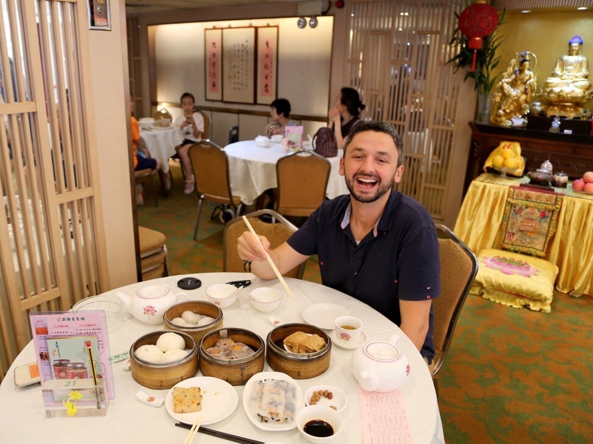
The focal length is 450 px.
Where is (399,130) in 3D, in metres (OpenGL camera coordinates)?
(1.16, 1.03, -5.03)

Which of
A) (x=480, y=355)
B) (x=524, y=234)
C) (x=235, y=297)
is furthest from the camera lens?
(x=524, y=234)

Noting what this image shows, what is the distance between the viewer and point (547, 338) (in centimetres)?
283

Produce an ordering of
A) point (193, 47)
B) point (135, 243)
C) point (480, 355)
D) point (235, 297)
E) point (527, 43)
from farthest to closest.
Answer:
1. point (193, 47)
2. point (527, 43)
3. point (480, 355)
4. point (135, 243)
5. point (235, 297)

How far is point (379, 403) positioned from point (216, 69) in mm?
6675

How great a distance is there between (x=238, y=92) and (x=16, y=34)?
5447 millimetres

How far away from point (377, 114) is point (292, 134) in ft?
4.36

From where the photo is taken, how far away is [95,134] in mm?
1850

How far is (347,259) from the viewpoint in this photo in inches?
66.8

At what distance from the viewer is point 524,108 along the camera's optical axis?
4.07m

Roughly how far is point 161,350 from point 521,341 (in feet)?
7.94

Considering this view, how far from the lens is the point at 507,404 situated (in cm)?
222

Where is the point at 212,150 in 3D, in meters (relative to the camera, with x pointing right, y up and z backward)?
(-0.72, 0.61, -3.81)

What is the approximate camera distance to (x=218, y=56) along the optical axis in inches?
271

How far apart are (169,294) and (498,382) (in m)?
1.88

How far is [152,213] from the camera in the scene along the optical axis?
495cm

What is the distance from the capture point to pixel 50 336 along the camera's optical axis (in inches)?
39.8

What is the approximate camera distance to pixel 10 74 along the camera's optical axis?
1526 millimetres

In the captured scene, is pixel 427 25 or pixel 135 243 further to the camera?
pixel 427 25

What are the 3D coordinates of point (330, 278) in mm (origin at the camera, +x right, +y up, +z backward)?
(136, -222, -1768)

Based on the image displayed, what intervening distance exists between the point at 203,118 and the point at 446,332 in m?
5.01

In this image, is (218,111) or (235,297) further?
(218,111)

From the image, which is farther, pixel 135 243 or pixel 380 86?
pixel 380 86
